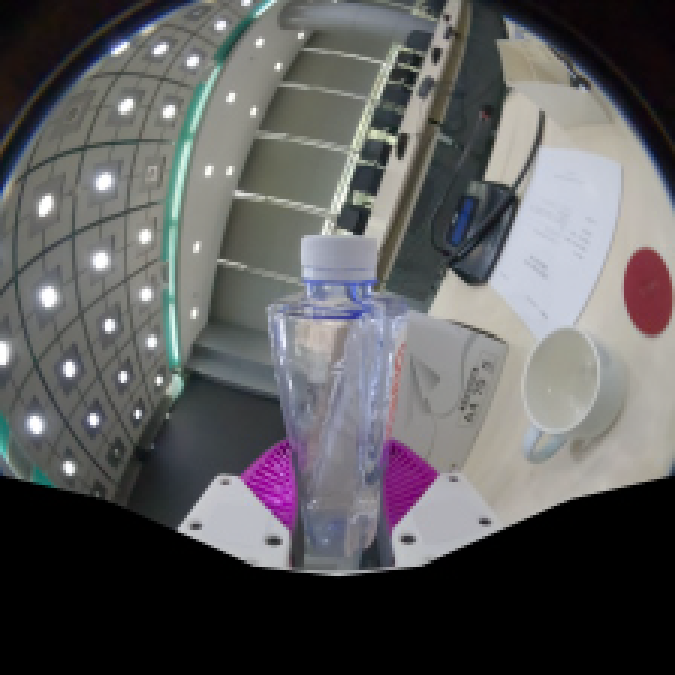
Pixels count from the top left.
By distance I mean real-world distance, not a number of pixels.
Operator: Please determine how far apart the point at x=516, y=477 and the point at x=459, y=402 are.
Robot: about 0.14 m
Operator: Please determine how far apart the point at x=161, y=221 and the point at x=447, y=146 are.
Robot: about 3.02 m
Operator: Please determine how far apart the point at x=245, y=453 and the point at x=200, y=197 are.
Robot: about 3.80 m
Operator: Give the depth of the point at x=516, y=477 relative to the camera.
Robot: about 0.23 m
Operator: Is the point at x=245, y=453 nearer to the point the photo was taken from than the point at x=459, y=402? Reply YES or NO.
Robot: NO
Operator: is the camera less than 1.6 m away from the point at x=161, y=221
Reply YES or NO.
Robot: NO
